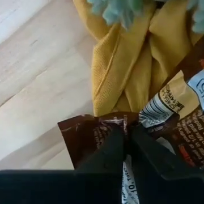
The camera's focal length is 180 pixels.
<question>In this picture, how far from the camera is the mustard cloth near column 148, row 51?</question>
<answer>Approx. 10.5 cm</answer>
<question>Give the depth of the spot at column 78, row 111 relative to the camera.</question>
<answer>Approx. 12.1 cm</answer>
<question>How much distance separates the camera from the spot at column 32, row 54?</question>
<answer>Approx. 12.3 cm</answer>
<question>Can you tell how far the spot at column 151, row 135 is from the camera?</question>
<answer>Approx. 9.9 cm</answer>
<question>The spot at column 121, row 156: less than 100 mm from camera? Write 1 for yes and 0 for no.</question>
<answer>1</answer>
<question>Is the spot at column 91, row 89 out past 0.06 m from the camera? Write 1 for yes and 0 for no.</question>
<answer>1</answer>
